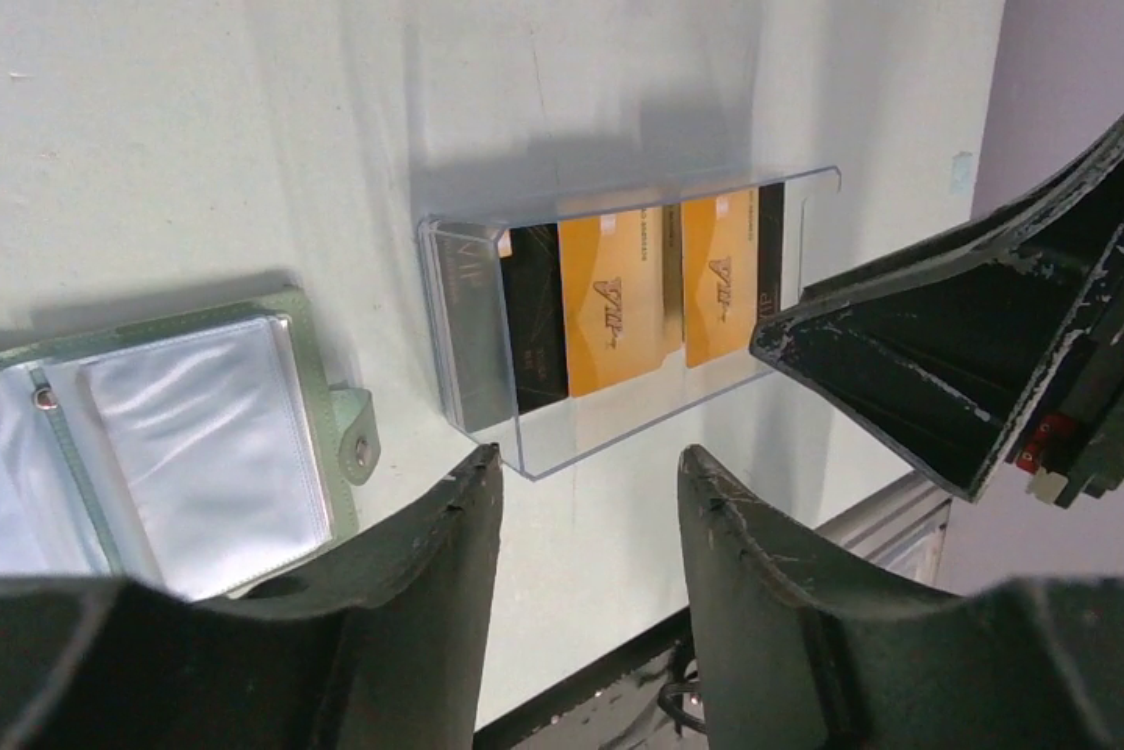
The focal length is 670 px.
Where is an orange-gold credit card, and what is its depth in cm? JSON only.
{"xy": [608, 242], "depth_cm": 29.2}
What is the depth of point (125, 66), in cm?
19.3
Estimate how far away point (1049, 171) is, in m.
0.560
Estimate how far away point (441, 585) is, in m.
0.091
